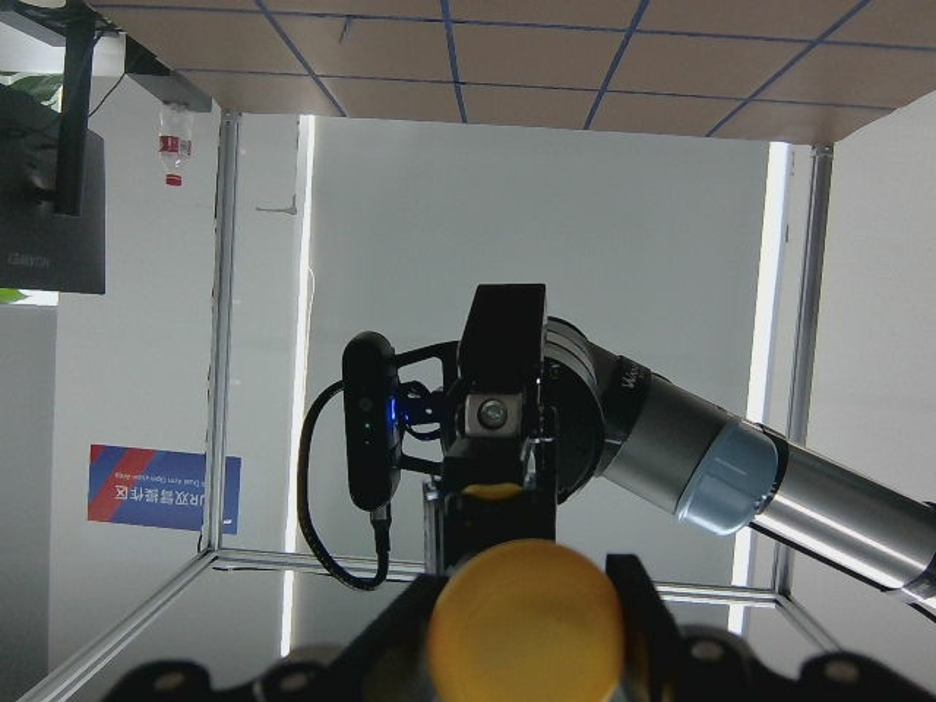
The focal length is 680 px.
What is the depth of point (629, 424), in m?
0.418
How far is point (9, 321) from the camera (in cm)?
247.0
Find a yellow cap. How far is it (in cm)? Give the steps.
Position in the image: (524, 625)
Endpoints: (430, 620), (622, 620)
Span in the image = 622 - 430 = 192 px
Physical span ~ 3.6 cm
Distance = focal length * physical span / span in the image = 680 * 3.6 / 192 = 12.8 cm
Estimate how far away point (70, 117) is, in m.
1.084
